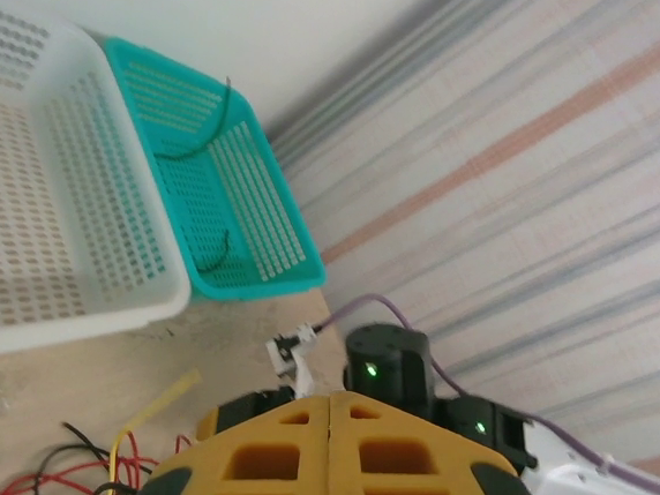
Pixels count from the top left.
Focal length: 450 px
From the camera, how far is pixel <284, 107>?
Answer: I'd estimate 37.5in.
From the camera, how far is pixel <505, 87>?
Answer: I'd estimate 30.0in.
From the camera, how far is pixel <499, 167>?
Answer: I'd estimate 30.1in.
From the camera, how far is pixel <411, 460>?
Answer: I'd estimate 2.9in.
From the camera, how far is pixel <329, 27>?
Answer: I'd estimate 30.8in.
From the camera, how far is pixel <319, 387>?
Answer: I'd estimate 27.4in.
